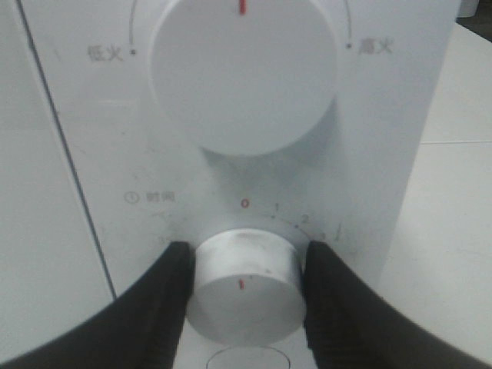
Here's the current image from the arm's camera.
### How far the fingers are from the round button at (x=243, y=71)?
Around 0.069 m.

